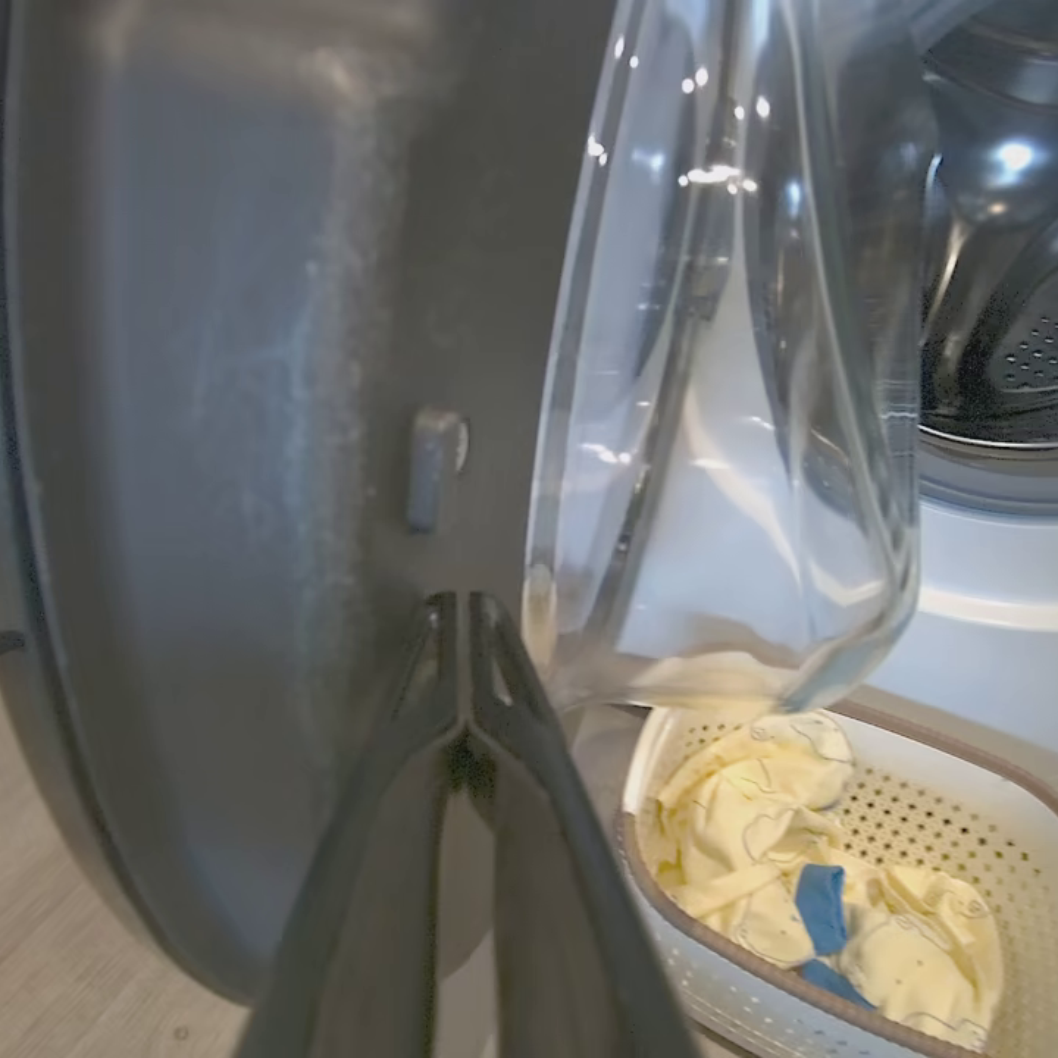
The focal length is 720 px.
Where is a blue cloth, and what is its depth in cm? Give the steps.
Pixel: (819, 883)
Edge pixels: (817, 864), (823, 953)
Size in the image = sqrt((823 - 817)^2 + (953 - 864)^2) = 89 px
Real size ≈ 5.9 cm
Distance from the camera = focal length * real size / size in the image = 720 * 5.9 / 89 = 47.7 cm
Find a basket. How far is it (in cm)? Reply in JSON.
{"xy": [944, 810], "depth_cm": 52.9}
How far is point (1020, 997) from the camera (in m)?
0.432
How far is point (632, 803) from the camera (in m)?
0.463
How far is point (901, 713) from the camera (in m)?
0.560
